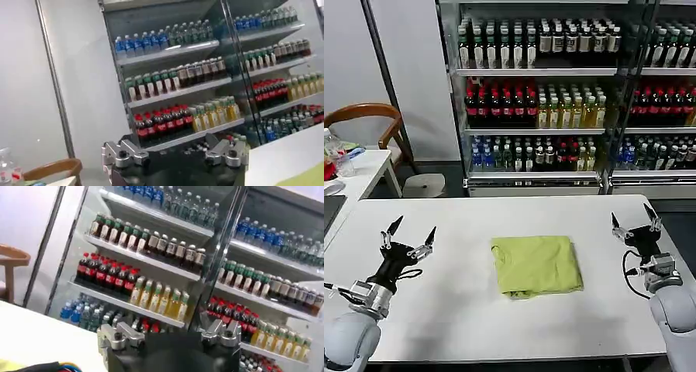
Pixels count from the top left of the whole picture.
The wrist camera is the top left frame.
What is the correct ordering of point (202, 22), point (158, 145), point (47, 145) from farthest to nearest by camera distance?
1. point (47, 145)
2. point (202, 22)
3. point (158, 145)

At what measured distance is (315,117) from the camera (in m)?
1.538

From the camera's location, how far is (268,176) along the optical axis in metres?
0.415

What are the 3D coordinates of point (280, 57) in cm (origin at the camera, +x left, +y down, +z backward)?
(-114.4, -36.1, -160.5)

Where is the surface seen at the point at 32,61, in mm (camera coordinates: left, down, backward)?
(1322, -342, -1677)

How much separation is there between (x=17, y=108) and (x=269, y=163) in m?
2.063

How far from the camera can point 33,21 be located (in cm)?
171.7

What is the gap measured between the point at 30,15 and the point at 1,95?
0.864 m

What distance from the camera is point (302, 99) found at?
1.509 m

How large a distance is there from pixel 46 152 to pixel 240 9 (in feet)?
7.786

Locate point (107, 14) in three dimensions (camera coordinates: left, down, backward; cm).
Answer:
(40.9, -60.1, -123.6)

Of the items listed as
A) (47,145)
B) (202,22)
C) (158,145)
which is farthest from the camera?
(47,145)

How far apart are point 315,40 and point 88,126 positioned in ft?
10.156

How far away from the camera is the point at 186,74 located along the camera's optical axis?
54.48 inches

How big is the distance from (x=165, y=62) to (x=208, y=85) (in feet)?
1.516

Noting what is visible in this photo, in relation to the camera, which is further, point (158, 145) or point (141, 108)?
point (141, 108)

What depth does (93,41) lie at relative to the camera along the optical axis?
1791 mm

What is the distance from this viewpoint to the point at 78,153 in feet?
5.463

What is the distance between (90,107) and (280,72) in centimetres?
217.3

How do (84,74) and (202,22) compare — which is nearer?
(202,22)

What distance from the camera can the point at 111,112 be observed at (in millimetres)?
1746

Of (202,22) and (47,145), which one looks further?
(47,145)

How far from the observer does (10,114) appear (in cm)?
160.2
